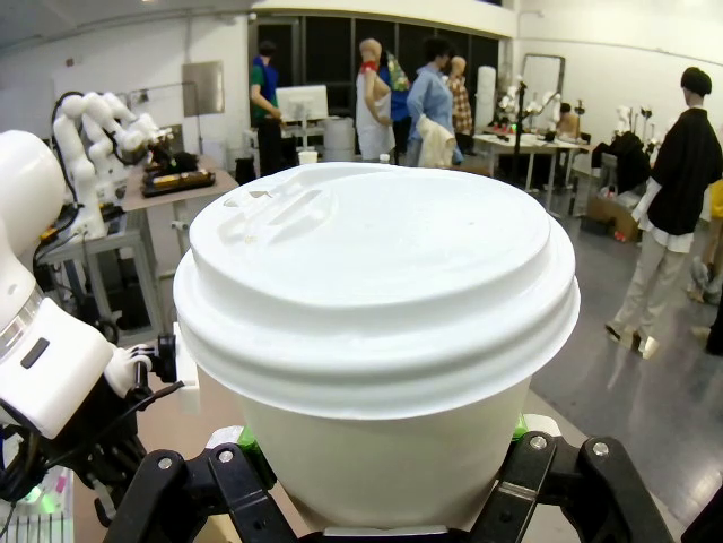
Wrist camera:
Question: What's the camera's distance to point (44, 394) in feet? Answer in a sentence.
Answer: Point (44, 394) has a depth from the camera of 0.5 feet.

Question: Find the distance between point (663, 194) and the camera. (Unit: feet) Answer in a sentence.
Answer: Relative to the camera, point (663, 194) sits at a depth of 5.9 feet.

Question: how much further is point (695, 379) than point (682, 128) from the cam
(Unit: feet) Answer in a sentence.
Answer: From the viewpoint, point (695, 379) is farther than point (682, 128) by approximately 1.1 feet.

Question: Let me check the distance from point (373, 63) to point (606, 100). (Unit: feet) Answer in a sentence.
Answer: The 3D distance between point (373, 63) and point (606, 100) comes to 15.2 feet.

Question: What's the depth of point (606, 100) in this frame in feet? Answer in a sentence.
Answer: In this image, the depth of point (606, 100) is roughly 17.3 feet.

